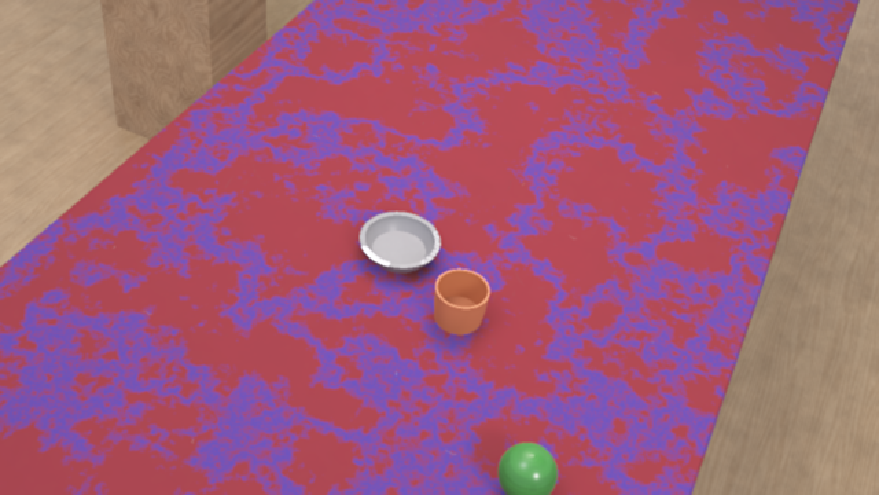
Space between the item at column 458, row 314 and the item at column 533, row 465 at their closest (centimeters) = 11.9 cm
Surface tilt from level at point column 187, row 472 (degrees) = 0°
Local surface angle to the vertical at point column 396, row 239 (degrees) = 90°
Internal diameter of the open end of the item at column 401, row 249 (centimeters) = 5.8 cm
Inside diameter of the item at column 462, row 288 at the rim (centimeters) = 3.9 cm
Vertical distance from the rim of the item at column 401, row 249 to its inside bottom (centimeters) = 1.2 cm
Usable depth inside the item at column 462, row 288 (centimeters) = 2.8 cm
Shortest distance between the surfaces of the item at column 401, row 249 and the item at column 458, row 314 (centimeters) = 2.8 cm
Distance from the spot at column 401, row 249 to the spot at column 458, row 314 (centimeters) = 9.9 cm
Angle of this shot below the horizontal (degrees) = 44°
